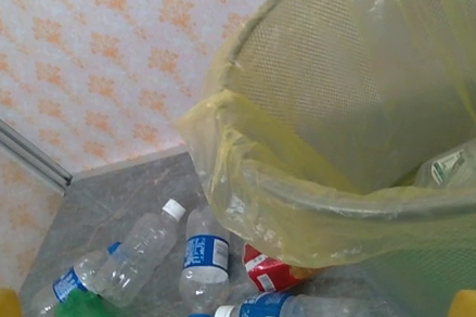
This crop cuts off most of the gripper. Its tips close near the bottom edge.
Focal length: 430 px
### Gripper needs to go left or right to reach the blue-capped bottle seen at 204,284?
Left

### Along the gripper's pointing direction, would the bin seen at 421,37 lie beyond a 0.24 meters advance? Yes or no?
Yes

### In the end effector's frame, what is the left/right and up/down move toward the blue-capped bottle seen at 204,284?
0.036 meters left; 0.292 meters down

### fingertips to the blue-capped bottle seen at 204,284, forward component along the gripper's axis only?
0.315 meters

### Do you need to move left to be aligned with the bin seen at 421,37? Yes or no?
No

